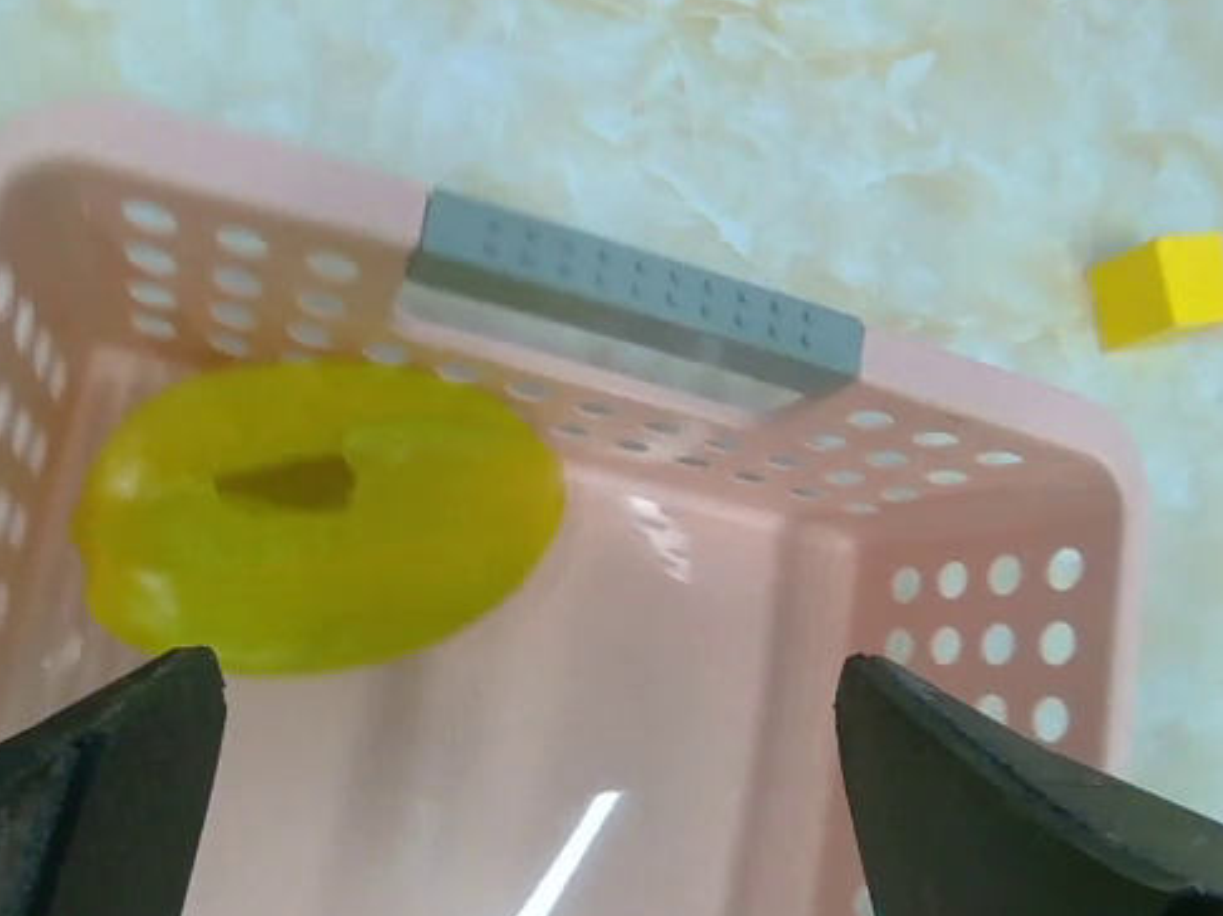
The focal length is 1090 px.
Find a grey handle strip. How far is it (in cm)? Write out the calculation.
Location: (507, 260)
Opposite edges: (420, 234), (858, 359)
Size in pixels = √((858 - 420)² + (359 - 234)²) = 455 px
Real size ≈ 7.8 cm
Depth = focal length × real size / size in pixels = 1090 × 7.8 / 455 = 18.7 cm
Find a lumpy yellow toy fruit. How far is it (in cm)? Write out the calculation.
Location: (320, 504)
Opposite edges: (76, 519), (559, 519)
Size in pixels = 559 - 76 = 483 px
Real size ≈ 9.2 cm
Depth = focal length × real size / size in pixels = 1090 × 9.2 / 483 = 20.8 cm
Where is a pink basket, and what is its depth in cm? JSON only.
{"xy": [529, 876], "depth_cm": 24.5}
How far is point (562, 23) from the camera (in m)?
0.276
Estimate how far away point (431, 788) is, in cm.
24.2
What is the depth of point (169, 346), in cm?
22.5
